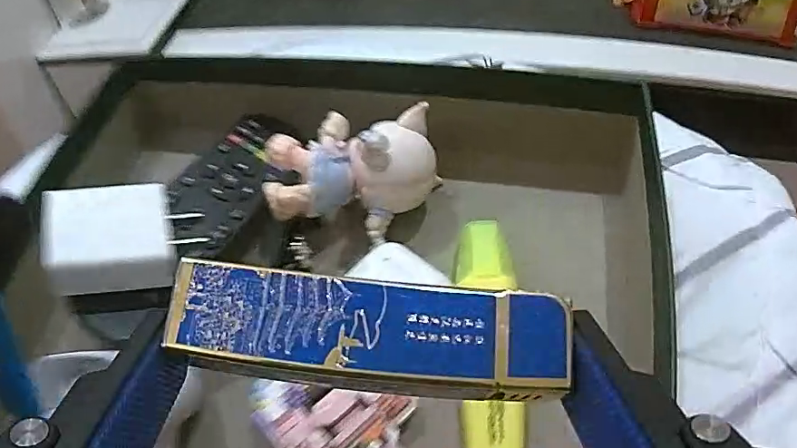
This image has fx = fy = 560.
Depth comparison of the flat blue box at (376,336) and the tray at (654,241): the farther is the tray.
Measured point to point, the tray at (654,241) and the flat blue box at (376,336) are 14 cm apart.
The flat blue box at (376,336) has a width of 2 cm.
